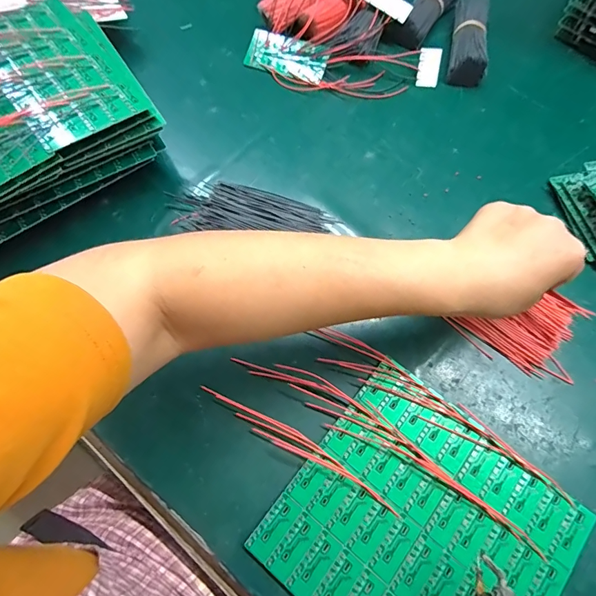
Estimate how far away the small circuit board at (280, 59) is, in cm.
49.6
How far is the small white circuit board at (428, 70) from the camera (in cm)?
47.8
